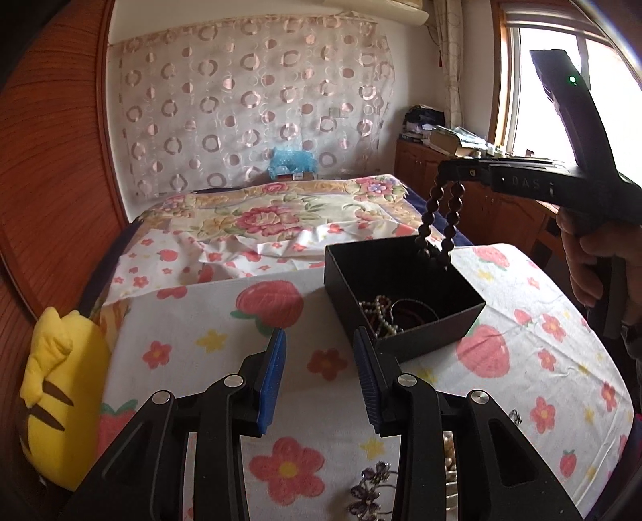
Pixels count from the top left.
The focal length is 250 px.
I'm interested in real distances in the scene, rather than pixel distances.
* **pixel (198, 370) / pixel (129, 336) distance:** 11 centimetres
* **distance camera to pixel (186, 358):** 21 centimetres
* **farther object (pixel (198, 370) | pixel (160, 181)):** pixel (160, 181)
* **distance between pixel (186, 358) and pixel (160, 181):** 201 centimetres
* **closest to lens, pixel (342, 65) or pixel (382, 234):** pixel (382, 234)
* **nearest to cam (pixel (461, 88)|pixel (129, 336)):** pixel (129, 336)
